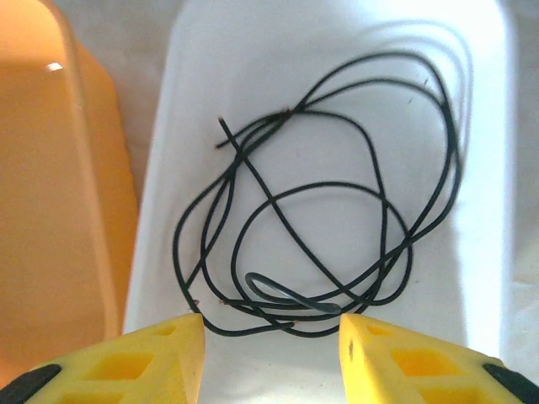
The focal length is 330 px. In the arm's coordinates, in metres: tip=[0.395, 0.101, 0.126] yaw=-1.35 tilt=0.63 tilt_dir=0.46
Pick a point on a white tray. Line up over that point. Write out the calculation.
White tray: at (337, 84)
Going straight down, the gripper lands at: (300, 292)
Error right in the image ≈ 0.026 m
Error up in the image ≈ 0.133 m
Image right, in the arm's axes = (cos(yaw), sin(yaw)) = (cos(-1.35), sin(-1.35)) = (0.219, -0.976)
Image up, in the arm's axes = (-sin(yaw), cos(yaw)) = (0.976, 0.219)
Move = error right × image right + error up × image up = 0.026 × (0.219, -0.976) + 0.133 × (0.976, 0.219) = (0.136, 0.004) m
Goal = tip + move = (0.395, 0.101) + (0.136, 0.004) = (0.531, 0.105) m
Distance to move = √(0.136² + 0.004²) = 0.136 m
Lined up already (within 0.02 m)? 0.136 ≥ 0.02, so no
